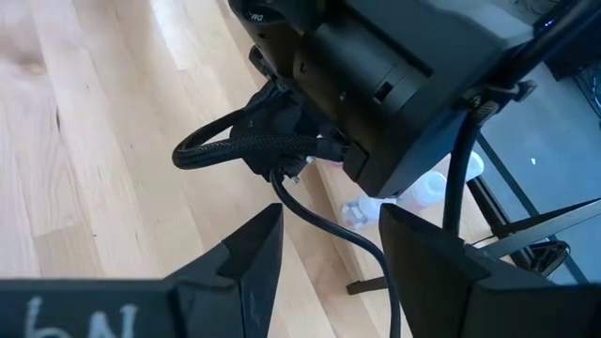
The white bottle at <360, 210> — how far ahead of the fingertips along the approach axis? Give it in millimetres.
Approximately 201 mm.

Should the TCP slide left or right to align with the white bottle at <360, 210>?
Looks like right.

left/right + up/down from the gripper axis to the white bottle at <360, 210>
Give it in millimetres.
Move 54 mm to the right and 106 mm down.

